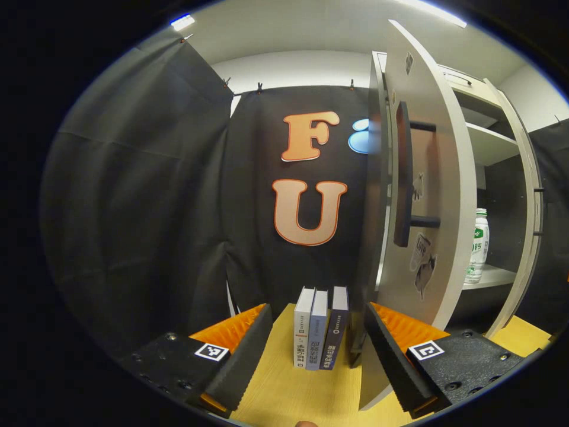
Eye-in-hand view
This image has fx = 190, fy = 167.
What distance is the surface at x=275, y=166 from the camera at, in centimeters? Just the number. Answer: 83.6
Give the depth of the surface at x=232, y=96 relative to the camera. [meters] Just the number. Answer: 0.834
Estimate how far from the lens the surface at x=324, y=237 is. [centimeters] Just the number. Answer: 78.4
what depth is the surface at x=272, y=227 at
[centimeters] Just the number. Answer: 84.6
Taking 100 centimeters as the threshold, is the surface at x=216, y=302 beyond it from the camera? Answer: nope
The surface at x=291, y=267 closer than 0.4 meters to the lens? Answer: nope
